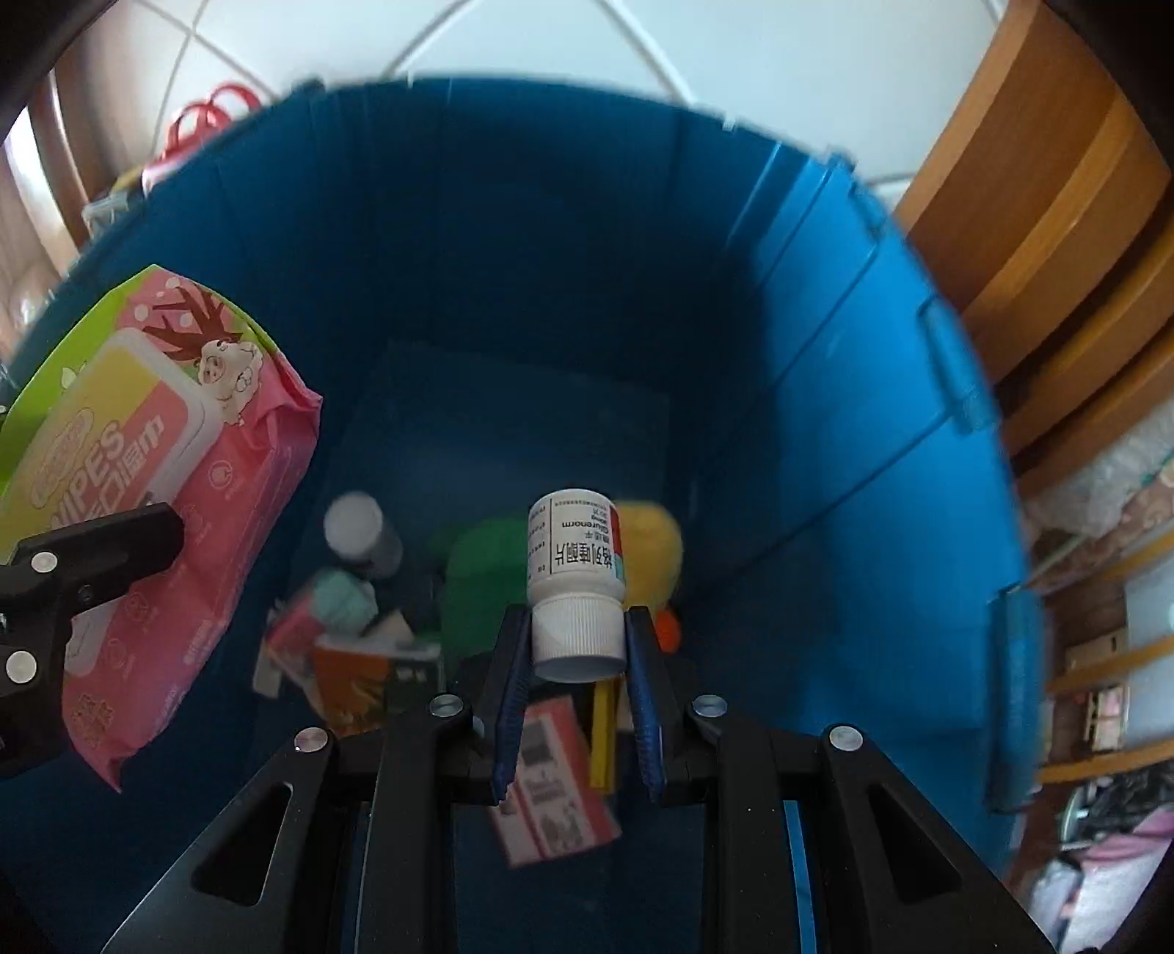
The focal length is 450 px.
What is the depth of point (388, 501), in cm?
33.4
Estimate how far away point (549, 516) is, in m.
0.134
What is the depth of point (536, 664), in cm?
11.0
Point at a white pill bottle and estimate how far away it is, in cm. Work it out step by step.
Position in the image: (577, 588)
Endpoints: (527, 586), (625, 586)
Apparent size = 625 − 527 = 98 px
Actual size ≈ 2.7 cm
Distance = focal length × actual size / apparent size = 450 × 2.7 / 98 = 12.4 cm
